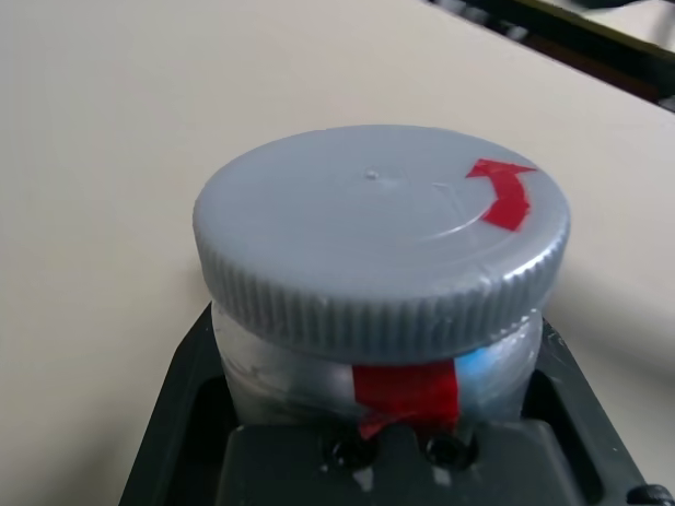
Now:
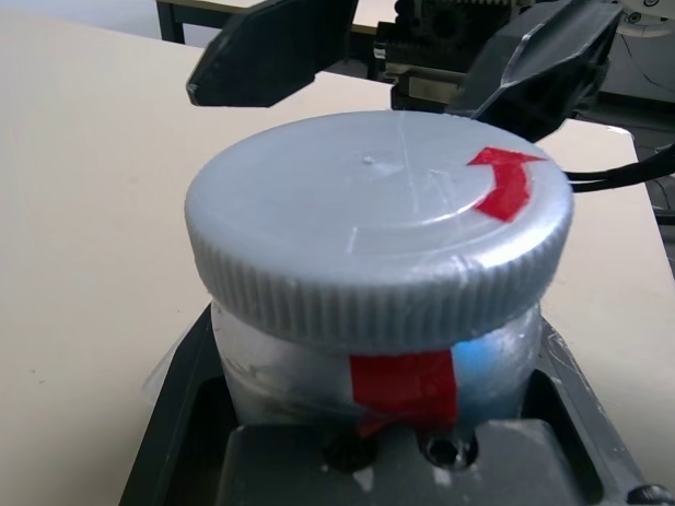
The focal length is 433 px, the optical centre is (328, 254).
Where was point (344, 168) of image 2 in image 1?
moved
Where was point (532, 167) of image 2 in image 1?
on the gripper
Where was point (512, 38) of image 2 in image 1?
out of view
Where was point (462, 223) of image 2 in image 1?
moved
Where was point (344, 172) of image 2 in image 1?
moved
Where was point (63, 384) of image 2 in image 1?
[179, 220]
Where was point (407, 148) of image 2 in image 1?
moved
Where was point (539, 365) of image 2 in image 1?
on the gripper
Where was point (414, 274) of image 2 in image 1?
moved
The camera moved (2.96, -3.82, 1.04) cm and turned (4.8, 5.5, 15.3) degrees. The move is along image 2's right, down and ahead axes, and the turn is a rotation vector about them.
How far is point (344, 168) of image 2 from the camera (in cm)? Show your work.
In image 1: it moved, so can't triangulate
Depth ≈ 7.3 cm
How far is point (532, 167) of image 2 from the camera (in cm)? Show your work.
In image 1: it moves with the camera, so can't triangulate
Depth ≈ 7.0 cm
